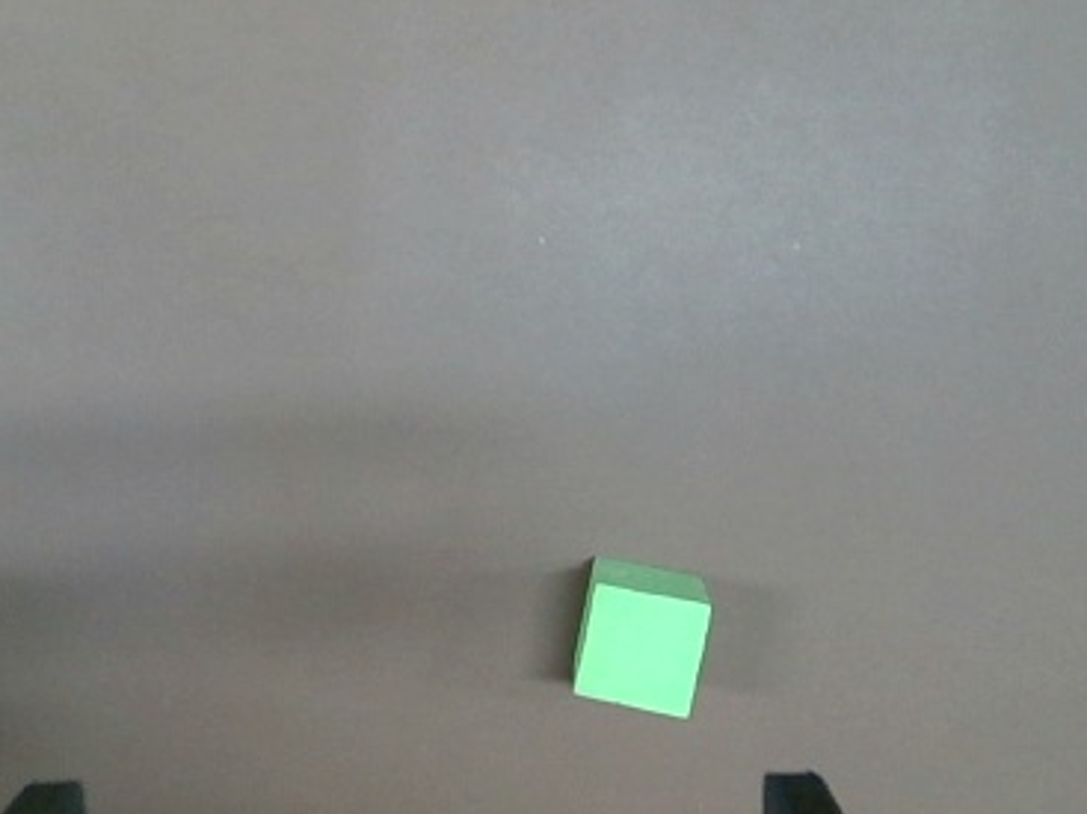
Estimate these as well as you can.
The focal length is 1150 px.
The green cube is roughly 6.1 centimetres across.
